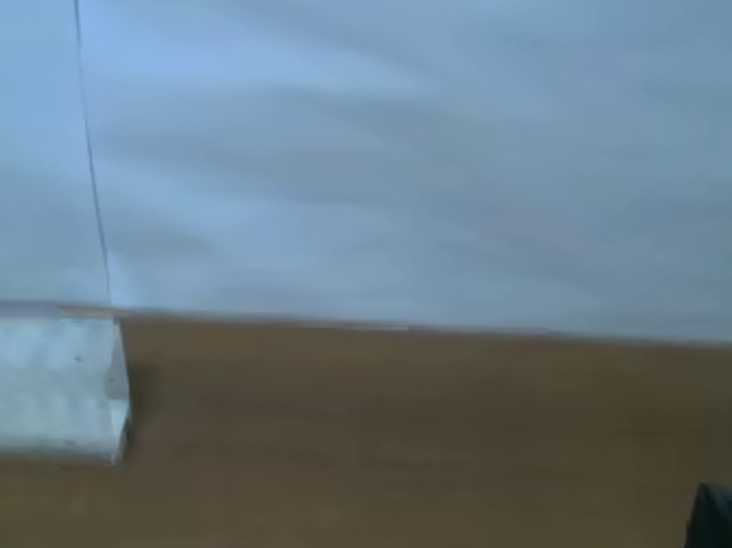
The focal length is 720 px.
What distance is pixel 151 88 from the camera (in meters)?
0.553

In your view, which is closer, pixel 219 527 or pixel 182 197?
pixel 219 527

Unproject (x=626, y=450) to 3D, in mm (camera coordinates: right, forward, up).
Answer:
(205, 569, -141)

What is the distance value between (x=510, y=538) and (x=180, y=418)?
10.37 inches

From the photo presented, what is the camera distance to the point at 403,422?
1.878 feet

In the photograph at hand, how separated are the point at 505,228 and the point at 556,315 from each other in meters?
0.111

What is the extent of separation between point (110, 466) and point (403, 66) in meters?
0.367

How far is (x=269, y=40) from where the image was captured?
1.758ft

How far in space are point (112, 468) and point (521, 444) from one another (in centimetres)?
31.1

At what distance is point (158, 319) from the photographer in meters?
0.658

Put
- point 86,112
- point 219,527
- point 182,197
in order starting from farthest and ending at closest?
point 182,197, point 86,112, point 219,527

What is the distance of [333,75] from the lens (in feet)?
1.809

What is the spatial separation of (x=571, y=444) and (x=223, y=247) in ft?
1.101

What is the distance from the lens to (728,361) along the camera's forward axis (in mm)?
681

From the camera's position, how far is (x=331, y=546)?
46.7 cm

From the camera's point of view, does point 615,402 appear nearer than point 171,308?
Yes

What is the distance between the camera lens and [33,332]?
1.579 ft

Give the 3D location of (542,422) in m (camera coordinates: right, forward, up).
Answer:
(0.144, 0.587, -0.122)

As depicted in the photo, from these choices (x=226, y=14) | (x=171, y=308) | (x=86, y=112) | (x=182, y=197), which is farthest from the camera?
(x=171, y=308)

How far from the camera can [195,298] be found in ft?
2.159

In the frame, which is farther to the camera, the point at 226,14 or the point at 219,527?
the point at 226,14

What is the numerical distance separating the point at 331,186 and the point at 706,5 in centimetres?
30.6

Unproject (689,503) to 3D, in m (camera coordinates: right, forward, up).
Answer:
(0.238, 0.529, -0.170)
